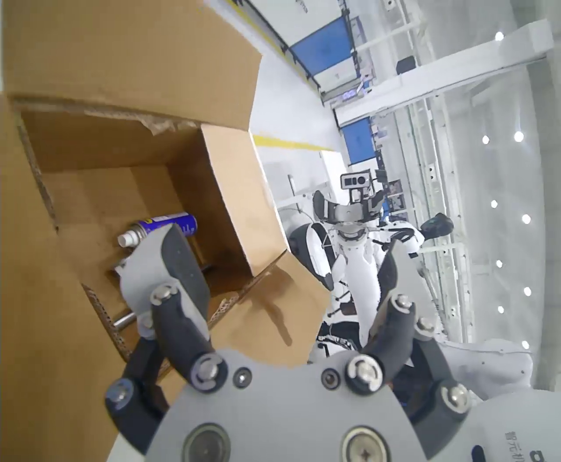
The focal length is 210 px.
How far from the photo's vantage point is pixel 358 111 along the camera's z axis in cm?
540.9

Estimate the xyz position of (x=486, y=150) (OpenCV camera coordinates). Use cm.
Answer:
(479.3, -194.1, 469.7)

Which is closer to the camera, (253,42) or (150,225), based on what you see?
(150,225)

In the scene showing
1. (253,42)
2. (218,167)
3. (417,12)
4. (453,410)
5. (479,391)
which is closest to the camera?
(453,410)

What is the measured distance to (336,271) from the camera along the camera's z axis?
2161 millimetres

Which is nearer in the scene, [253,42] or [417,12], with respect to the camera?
[253,42]

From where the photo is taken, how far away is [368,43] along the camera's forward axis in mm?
4286

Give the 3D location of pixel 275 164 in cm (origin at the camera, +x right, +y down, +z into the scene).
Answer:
(-12.2, -73.7, 232.0)

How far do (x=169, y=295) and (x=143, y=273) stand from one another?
0.016 meters

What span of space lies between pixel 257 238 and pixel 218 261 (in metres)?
0.123

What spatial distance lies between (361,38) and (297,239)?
503.6 cm

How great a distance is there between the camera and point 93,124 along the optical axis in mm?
180

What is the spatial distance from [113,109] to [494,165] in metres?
6.987

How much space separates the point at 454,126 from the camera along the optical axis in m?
4.817

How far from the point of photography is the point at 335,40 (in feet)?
11.268

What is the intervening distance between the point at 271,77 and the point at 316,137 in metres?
1.524

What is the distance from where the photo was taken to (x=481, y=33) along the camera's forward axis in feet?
11.381

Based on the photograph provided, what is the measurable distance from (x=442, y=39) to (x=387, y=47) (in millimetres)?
1141

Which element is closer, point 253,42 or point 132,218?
point 132,218

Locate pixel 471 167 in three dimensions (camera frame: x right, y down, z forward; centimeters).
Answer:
(459.2, -158.4, 495.9)

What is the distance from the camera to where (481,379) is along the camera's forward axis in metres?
0.402

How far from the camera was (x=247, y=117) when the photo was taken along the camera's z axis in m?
0.355

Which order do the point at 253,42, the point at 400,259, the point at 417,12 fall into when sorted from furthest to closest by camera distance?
the point at 417,12 → the point at 253,42 → the point at 400,259
